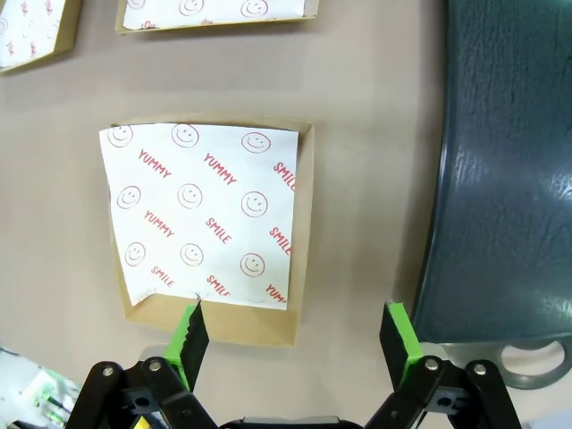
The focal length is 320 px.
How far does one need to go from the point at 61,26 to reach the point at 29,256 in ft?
0.714

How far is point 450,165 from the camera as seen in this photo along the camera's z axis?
191 mm

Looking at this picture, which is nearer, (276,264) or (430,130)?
(430,130)

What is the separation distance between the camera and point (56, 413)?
0.451m

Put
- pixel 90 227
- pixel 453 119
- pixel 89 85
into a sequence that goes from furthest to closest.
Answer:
1. pixel 90 227
2. pixel 89 85
3. pixel 453 119

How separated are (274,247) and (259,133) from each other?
3.09 inches

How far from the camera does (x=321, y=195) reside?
21.2 centimetres

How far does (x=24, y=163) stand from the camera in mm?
227

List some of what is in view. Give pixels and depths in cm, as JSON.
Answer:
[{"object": "empty lined box", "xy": [210, 223], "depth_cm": 22.2}]

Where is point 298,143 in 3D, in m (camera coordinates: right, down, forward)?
(0.007, -0.050, 0.204)

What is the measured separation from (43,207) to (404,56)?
317mm

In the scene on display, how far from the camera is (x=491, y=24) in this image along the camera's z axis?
0.163 metres

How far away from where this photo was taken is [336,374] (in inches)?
9.70

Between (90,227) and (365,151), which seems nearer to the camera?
(365,151)

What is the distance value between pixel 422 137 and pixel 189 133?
149 mm

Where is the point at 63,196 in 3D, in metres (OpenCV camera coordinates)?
(-0.191, -0.022, 0.230)

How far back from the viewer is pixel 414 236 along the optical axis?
21.3cm

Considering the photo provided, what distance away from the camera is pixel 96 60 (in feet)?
0.656
